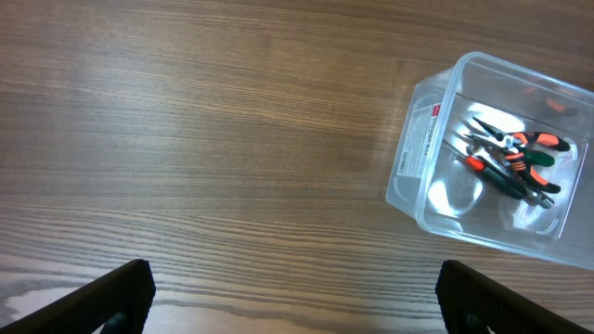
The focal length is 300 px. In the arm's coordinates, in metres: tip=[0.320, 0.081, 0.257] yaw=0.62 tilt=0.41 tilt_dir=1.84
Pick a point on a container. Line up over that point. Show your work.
Container: pixel (489, 89)
Going straight down, the gripper lands at: (263, 180)
Gap right in the image ≈ 0.283 m
Gap up in the image ≈ 0.116 m
Image right, in the arm's axes = (cos(yaw), sin(yaw)) = (cos(0.62), sin(0.62)) = (0.814, 0.581)
Image up, in the arm's axes = (-sin(yaw), cos(yaw)) = (-0.581, 0.814)
Move = gap right · image right + gap up · image up = 0.283 · (0.814, 0.581) + 0.116 · (-0.581, 0.814) = (0.163, 0.259) m
Target = tip + move = (0.320, 0.081) + (0.163, 0.259) = (0.483, 0.340) m
Distance to move = √(0.163² + 0.259²) = 0.306 m
Lined up already (within 0.02 m)? 0.306 ≥ 0.02, so no
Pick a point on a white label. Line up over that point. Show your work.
White label: pixel (423, 117)
Going straight down, the gripper lands at: (263, 180)
Gap right in the image ≈ 0.172 m
Gap up in the image ≈ 0.075 m
Image right, in the arm's axes = (cos(yaw), sin(yaw)) = (cos(0.62), sin(0.62)) = (0.814, 0.581)
Image up, in the arm's axes = (-sin(yaw), cos(yaw)) = (-0.581, 0.814)
Move = gap right · image right + gap up · image up = 0.172 · (0.814, 0.581) + 0.075 · (-0.581, 0.814) = (0.096, 0.161) m
Target = tip + move = (0.320, 0.081) + (0.096, 0.161) = (0.416, 0.242) m
Distance to move = √(0.096² + 0.161²) = 0.187 m
Lined up already (within 0.02 m)? 0.187 ≥ 0.02, so no
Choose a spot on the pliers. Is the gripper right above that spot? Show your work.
Pliers: pixel (512, 142)
Going straight down, the gripper lands at: (263, 180)
Gap right in the image ≈ 0.327 m
Gap up in the image ≈ 0.049 m
Image right, in the arm's axes = (cos(yaw), sin(yaw)) = (cos(0.62), sin(0.62)) = (0.814, 0.581)
Image up, in the arm's axes = (-sin(yaw), cos(yaw)) = (-0.581, 0.814)
Move = gap right · image right + gap up · image up = 0.327 · (0.814, 0.581) + 0.049 · (-0.581, 0.814) = (0.238, 0.230) m
Target = tip + move = (0.320, 0.081) + (0.238, 0.230) = (0.558, 0.311) m
Distance to move = √(0.238² + 0.230²) = 0.331 m
Lined up (within 0.02 m)? 0.331 ≥ 0.02, so no
